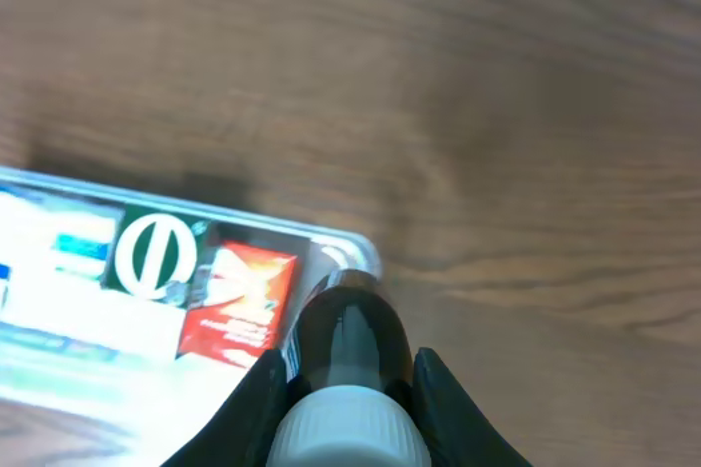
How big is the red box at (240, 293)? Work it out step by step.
True span ≈ 8.4 cm
Edge pixels: (223, 361), (252, 247)
Span in the image = sqrt((252 - 223)^2 + (361 - 247)^2) = 118 px
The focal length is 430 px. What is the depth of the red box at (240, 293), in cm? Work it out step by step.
Depth = focal length * true span / span in the image = 430 * 8.4 / 118 = 30.6 cm
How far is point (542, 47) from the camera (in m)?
0.345
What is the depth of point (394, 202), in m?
0.347
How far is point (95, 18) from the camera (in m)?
0.356
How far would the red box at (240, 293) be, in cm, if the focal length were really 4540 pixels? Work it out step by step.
Depth = focal length * true span / span in the image = 4540 * 8.4 / 118 = 323.2 cm
